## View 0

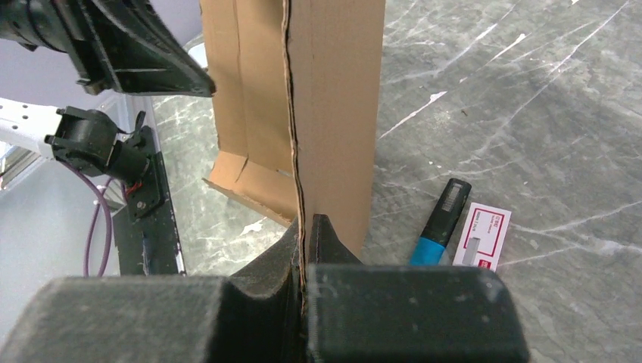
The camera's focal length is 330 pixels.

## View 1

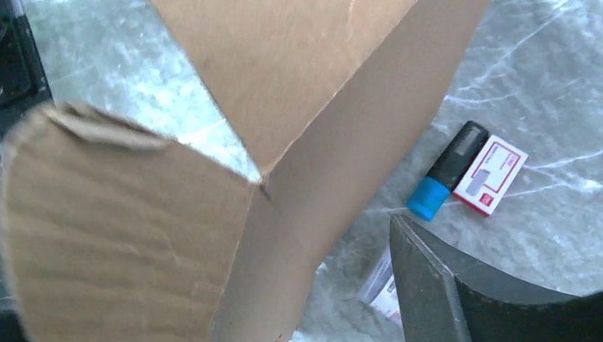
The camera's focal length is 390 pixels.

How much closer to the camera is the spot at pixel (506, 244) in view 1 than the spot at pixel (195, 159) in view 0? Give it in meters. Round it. 0.22
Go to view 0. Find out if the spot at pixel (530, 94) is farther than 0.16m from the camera Yes.
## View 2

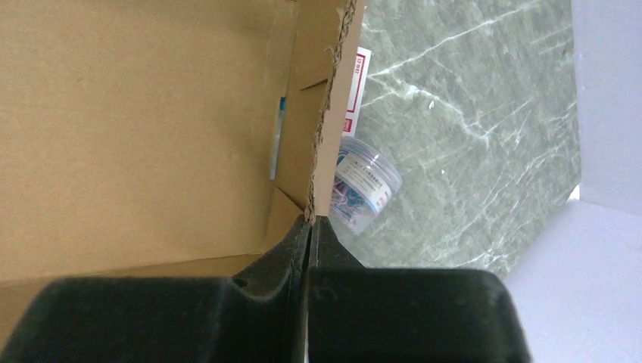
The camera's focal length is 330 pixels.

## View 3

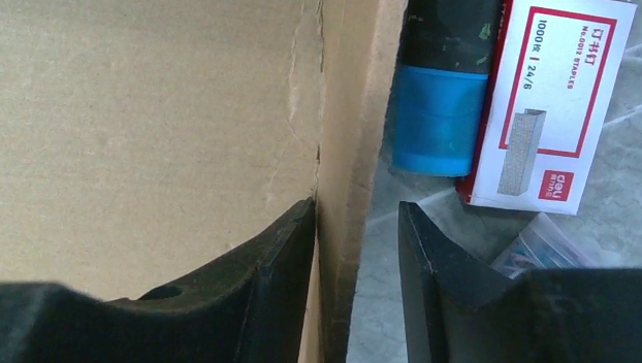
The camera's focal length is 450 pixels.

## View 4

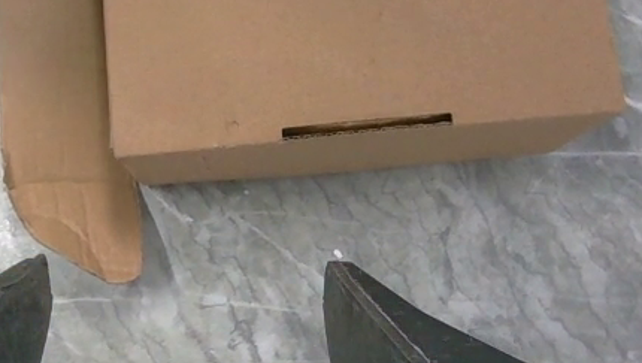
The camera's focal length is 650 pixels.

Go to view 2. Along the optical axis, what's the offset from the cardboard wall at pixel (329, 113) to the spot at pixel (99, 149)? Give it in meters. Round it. 0.06
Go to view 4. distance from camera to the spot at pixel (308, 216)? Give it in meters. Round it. 0.29
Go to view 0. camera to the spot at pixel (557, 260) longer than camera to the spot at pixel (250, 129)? No.
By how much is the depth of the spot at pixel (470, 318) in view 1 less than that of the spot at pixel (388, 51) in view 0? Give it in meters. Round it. 0.41
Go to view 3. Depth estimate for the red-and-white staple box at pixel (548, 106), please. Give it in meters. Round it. 0.13
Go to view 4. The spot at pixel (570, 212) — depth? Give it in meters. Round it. 0.30
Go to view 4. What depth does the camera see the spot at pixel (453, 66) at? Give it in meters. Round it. 0.24
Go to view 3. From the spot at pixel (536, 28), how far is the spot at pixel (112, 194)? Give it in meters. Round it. 0.14
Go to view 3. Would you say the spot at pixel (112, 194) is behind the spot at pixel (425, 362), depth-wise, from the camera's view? Yes.
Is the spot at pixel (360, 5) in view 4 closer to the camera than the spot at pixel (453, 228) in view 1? Yes.
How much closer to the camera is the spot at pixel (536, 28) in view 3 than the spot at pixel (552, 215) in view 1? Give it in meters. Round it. 0.21
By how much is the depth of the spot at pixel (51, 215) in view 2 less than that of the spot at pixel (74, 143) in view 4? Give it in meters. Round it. 0.10
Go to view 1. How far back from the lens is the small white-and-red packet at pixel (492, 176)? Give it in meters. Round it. 0.34
